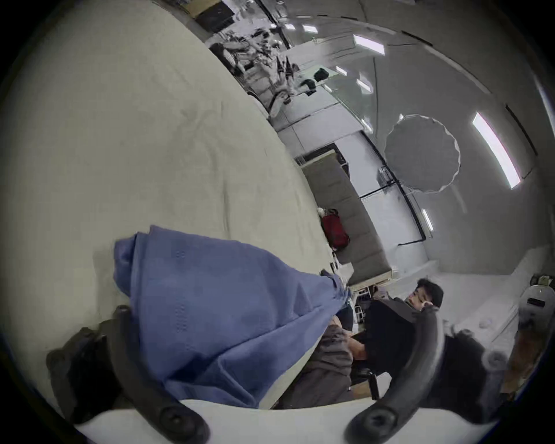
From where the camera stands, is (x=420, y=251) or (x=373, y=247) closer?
(x=373, y=247)

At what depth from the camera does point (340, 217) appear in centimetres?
120.9

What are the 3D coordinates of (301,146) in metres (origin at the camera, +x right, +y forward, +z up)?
(0.447, 2.917, 1.450)

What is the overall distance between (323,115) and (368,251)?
10.123 feet

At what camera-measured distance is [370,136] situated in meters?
6.611

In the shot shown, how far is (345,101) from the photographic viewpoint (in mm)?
7251

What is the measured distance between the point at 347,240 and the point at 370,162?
6888 mm

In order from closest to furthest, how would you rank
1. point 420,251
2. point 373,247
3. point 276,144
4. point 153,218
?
point 153,218 → point 276,144 → point 373,247 → point 420,251

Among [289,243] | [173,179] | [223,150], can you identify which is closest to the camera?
[173,179]

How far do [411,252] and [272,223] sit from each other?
7.040m

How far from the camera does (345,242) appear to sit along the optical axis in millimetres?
1083

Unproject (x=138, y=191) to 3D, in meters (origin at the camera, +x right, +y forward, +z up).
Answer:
(-0.095, 0.085, 0.021)

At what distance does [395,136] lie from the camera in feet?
4.170

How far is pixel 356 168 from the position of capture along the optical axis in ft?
21.077

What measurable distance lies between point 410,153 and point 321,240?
4.614 feet

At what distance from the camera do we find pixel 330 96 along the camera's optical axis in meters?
2.945

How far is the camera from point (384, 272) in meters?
0.973

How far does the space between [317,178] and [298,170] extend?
0.319 meters

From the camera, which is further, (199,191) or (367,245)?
(367,245)

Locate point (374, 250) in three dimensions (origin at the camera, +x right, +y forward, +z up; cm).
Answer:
(69.6, 104.1, -19.8)

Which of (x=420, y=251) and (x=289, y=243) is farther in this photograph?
(x=420, y=251)

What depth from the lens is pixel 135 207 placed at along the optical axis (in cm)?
8.0

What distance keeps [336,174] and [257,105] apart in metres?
1.697
